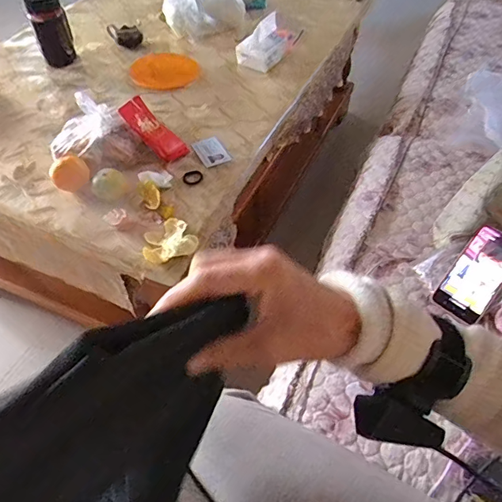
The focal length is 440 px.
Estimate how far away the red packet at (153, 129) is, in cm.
85.4
